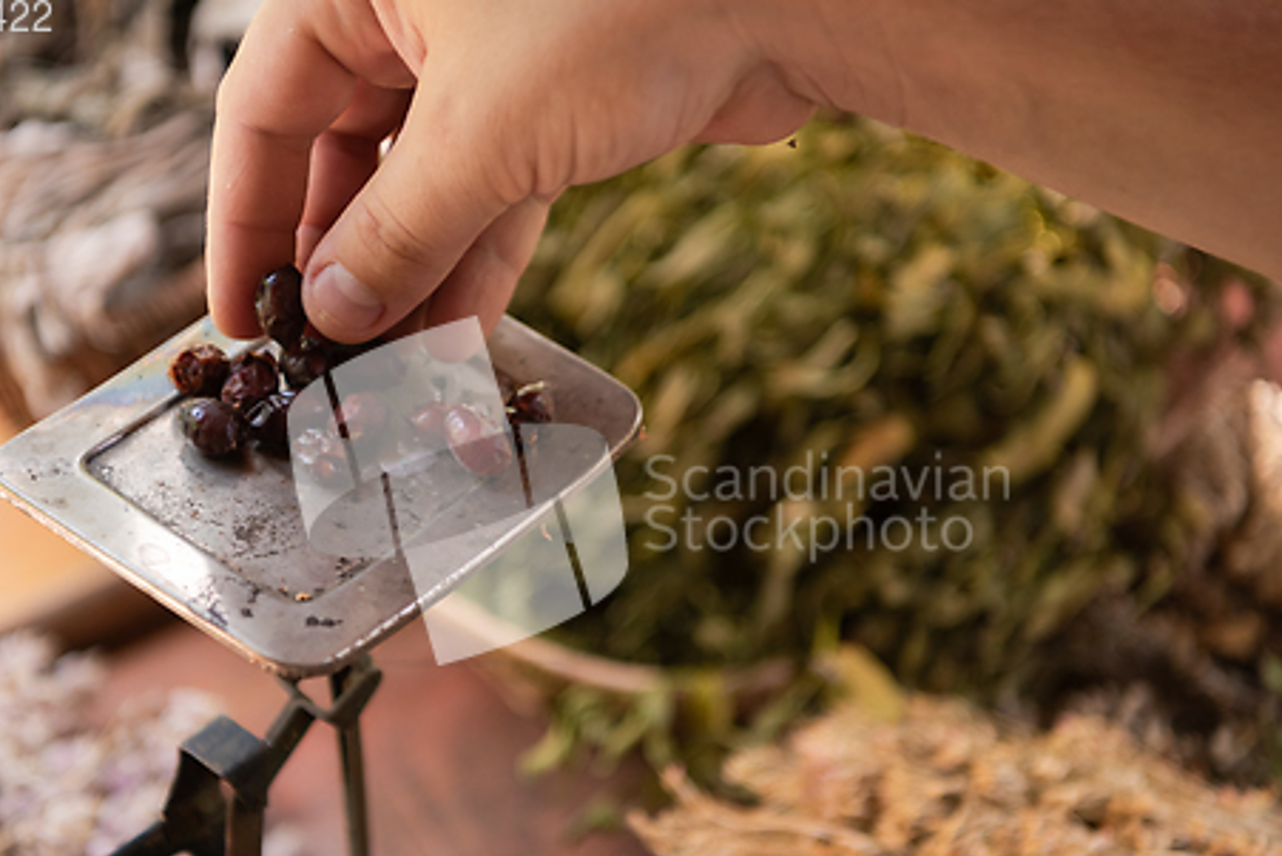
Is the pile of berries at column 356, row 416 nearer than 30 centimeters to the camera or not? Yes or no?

no

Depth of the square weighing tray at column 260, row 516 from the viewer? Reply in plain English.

From the lens, the square weighing tray at column 260, row 516 is about 39.4 centimeters away.

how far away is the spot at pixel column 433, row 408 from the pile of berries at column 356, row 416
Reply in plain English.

The pile of berries at column 356, row 416 and the spot at pixel column 433, row 408 sit about 2.1 centimeters from each other.

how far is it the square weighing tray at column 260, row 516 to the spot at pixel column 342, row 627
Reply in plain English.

The direct distance between the square weighing tray at column 260, row 516 and the spot at pixel column 342, row 627 works out to 4.7 centimeters.

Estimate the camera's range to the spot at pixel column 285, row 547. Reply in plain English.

The camera is separated from the spot at pixel column 285, row 547 by 38.5 centimeters.

